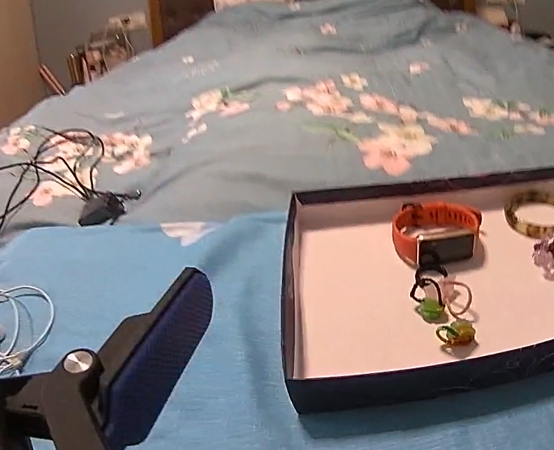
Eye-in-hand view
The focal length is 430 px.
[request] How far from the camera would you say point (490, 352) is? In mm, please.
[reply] 221mm
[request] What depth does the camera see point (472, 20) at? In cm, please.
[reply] 166.5cm
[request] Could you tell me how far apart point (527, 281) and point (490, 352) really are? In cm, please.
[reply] 7.1cm
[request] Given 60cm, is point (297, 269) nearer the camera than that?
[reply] Yes
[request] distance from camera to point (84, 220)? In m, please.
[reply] 0.624m
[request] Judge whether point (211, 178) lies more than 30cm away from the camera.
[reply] Yes
